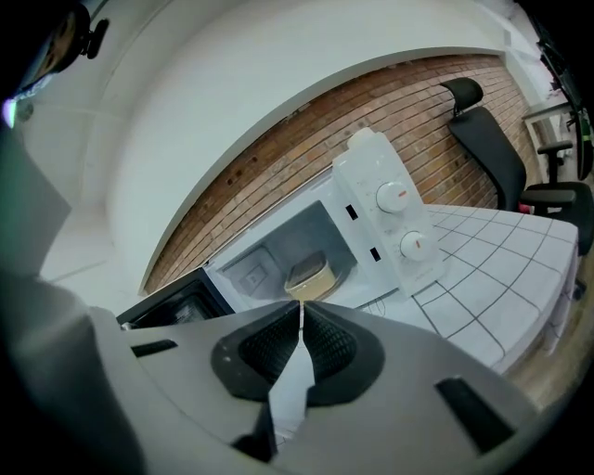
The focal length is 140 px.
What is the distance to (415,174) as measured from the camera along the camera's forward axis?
523mm

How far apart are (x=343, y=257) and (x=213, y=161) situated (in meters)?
0.711

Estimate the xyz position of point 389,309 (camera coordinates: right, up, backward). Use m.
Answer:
(0.157, -0.130, -0.204)

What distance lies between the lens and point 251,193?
71.7cm

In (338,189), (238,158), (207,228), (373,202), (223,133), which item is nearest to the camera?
(373,202)

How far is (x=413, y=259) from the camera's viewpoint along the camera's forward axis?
156 mm

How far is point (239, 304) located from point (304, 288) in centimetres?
16.6

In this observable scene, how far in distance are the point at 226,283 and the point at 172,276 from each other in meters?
1.372

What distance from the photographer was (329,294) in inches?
10.76

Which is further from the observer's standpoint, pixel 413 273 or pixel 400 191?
pixel 413 273

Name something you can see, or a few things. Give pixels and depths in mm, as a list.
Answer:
- container [311,276]: 282 mm

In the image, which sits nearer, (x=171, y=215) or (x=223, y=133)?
(x=223, y=133)

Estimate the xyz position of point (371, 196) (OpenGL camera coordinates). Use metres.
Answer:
(0.092, 0.049, -0.164)

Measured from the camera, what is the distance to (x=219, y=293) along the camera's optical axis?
0.284 metres

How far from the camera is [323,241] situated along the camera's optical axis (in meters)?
0.487

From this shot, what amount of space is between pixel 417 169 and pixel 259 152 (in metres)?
0.791

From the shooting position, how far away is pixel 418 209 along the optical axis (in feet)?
0.498

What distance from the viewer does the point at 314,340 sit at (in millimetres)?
87
